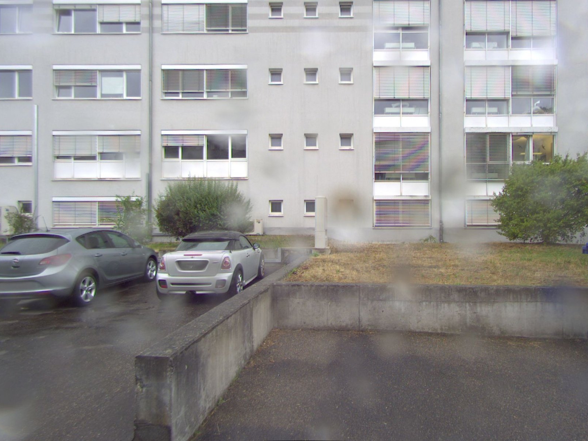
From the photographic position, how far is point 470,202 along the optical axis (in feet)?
55.7

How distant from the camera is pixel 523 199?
12635 millimetres

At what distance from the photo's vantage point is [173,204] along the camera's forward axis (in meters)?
12.8

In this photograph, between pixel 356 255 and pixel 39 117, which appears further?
pixel 39 117

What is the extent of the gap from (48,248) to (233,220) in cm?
661

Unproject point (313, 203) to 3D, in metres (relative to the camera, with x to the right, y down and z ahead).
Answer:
(0.61, -0.49, 11.03)

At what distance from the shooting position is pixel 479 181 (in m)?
17.1

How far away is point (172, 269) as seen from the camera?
729 cm

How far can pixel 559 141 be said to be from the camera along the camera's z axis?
16869 millimetres

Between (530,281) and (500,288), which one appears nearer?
(500,288)

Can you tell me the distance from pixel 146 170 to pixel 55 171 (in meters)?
4.47

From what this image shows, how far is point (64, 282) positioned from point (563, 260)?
34.0 ft

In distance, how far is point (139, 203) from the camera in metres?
17.6

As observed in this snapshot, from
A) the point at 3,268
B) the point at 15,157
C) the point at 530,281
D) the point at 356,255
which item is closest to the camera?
the point at 530,281

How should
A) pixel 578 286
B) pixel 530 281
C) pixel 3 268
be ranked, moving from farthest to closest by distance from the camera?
pixel 3 268
pixel 530 281
pixel 578 286

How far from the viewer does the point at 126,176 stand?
17673mm

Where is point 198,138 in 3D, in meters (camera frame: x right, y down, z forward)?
(-4.58, -3.79, 17.59)

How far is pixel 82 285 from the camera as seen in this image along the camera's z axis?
723cm

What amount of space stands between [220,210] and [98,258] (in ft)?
16.8

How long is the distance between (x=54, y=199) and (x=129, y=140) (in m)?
4.55

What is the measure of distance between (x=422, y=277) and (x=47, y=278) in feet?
21.6

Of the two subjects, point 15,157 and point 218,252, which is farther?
point 15,157

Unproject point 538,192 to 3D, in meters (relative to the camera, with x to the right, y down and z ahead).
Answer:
(8.39, -0.94, 12.10)
